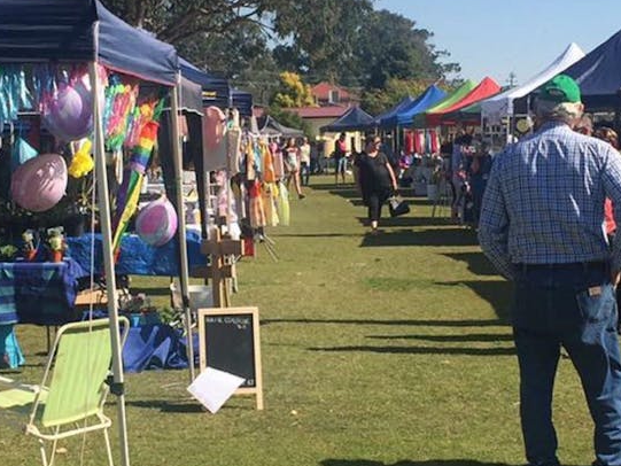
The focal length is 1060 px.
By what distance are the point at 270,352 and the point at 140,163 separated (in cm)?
206

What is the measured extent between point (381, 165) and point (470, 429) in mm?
12859

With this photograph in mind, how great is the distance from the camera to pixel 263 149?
1814 cm

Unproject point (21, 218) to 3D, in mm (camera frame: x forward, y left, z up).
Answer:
(10627, 2905, 144)

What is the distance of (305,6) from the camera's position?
116ft

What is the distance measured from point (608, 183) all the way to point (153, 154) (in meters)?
4.50

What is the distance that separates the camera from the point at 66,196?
406 inches

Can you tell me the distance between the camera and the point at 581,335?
478 cm

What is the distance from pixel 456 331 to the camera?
9.56 metres

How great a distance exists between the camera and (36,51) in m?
4.71

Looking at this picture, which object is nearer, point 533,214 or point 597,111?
point 533,214

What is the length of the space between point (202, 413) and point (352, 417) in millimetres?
972

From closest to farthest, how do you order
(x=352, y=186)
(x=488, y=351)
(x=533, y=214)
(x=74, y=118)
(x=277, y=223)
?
1. (x=533, y=214)
2. (x=74, y=118)
3. (x=488, y=351)
4. (x=277, y=223)
5. (x=352, y=186)

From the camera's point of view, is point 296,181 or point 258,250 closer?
point 258,250

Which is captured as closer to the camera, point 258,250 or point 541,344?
point 541,344

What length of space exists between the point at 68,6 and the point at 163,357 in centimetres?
409

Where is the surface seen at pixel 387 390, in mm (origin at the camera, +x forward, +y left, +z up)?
(7335, -532, -1091)

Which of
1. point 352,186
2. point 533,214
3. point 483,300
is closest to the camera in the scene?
point 533,214

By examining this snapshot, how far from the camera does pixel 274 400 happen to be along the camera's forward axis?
7.12m

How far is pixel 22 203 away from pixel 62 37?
2.84 metres

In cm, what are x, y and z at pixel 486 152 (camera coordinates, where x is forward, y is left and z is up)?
(2089, -345, 159)

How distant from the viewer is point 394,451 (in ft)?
19.3

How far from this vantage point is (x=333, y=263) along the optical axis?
14901mm
